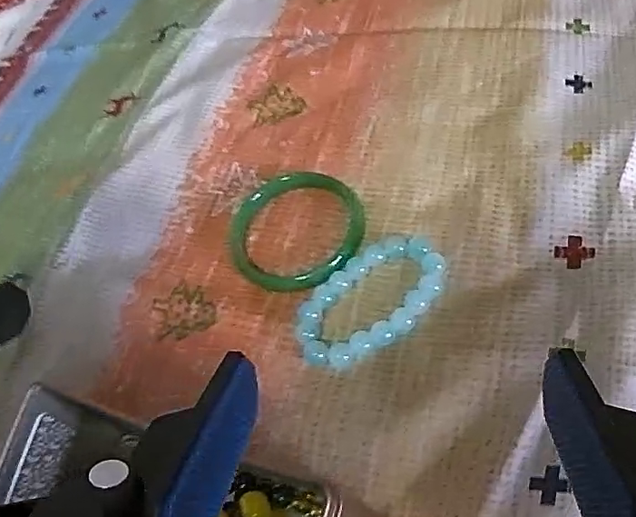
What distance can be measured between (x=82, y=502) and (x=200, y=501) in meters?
0.020

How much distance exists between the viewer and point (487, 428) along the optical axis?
0.210 metres

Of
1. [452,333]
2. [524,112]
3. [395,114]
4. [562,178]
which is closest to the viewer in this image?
[452,333]

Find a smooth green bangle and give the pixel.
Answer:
[298, 237]

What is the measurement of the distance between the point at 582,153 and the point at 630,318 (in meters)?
0.099

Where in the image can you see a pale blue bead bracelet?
(371, 302)

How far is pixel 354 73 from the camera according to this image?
0.355 meters

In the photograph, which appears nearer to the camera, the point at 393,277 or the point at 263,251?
the point at 393,277

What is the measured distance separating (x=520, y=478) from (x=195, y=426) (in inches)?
5.87

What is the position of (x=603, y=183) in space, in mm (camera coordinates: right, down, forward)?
(144, -37, 255)

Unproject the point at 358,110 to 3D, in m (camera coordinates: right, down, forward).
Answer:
(0.024, -0.091, 0.335)

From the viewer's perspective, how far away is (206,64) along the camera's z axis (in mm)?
405

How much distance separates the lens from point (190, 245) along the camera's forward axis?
1.034 ft

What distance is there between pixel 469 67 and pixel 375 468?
0.243 metres

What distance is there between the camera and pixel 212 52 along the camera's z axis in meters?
0.413

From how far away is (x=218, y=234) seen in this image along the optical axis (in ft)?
1.032

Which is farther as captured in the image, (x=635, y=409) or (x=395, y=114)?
(x=395, y=114)

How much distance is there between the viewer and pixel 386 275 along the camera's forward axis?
0.268m

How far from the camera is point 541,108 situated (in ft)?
0.959
